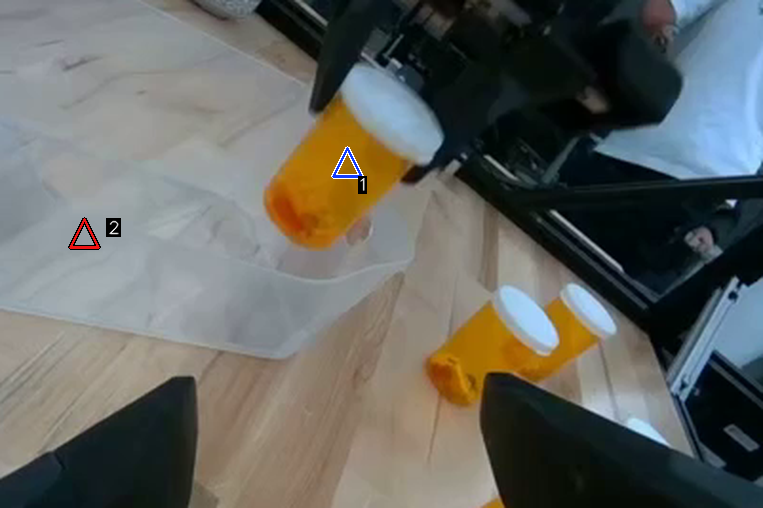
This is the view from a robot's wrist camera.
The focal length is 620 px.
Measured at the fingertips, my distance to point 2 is 0.136 m.
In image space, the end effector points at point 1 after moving up.
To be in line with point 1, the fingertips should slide 0.011 m to the right.
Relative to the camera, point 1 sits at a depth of 0.232 m.
